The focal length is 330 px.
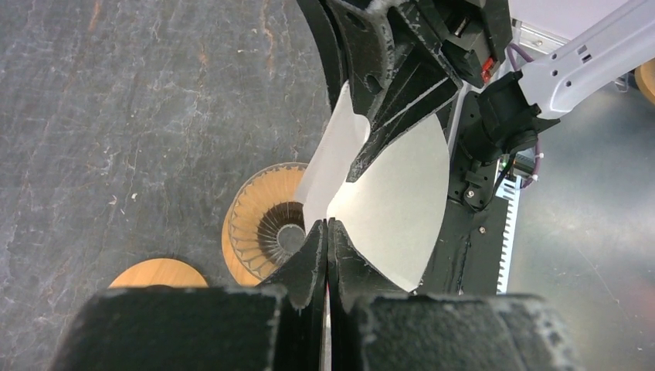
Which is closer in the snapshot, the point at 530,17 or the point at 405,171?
the point at 405,171

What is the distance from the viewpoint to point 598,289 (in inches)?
18.92

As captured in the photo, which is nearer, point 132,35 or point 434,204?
point 434,204

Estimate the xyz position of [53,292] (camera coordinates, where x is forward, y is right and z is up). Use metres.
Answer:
(0.377, -0.319, -0.121)

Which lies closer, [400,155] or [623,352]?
[400,155]

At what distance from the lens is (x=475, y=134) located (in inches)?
18.75

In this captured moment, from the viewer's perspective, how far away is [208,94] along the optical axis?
0.489 m

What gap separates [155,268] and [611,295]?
0.620 metres

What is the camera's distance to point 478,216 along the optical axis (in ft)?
1.599

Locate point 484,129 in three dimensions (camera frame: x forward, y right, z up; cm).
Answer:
(45.5, 20.8, 7.8)

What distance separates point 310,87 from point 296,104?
0.130 feet

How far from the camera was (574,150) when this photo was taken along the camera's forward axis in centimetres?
55.9

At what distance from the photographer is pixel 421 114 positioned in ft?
0.562

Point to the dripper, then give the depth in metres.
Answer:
(259,224), 0.295 metres

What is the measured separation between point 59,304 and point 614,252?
753 millimetres

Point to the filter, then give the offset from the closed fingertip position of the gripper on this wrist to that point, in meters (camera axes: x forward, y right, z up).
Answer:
(402, 193), offset (0.032, 0.040, 0.015)

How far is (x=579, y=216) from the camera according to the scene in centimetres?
51.7

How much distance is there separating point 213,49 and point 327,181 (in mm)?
444

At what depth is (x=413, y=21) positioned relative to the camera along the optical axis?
0.358 feet
